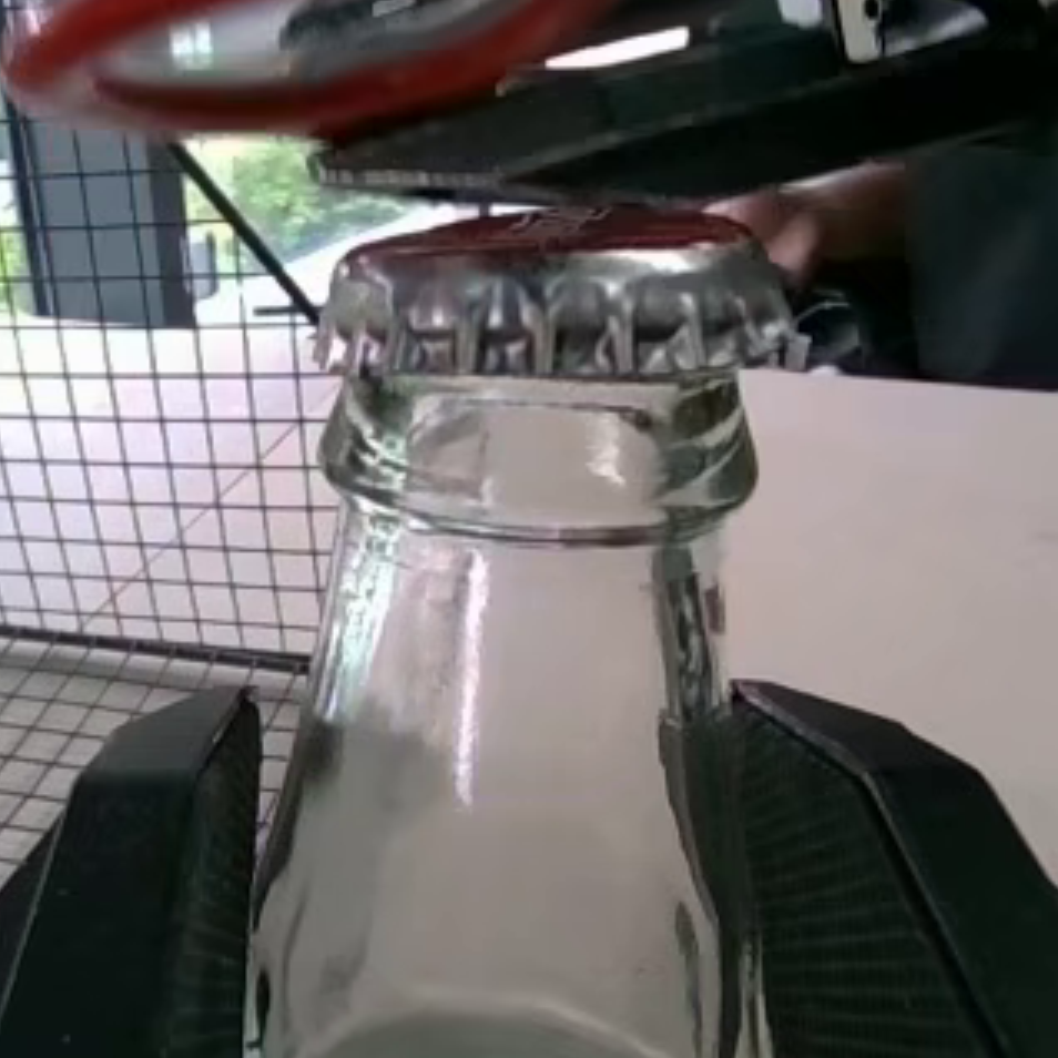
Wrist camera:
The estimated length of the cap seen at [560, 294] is 3 centimeters.
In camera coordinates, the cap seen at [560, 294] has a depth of 9 centimeters.
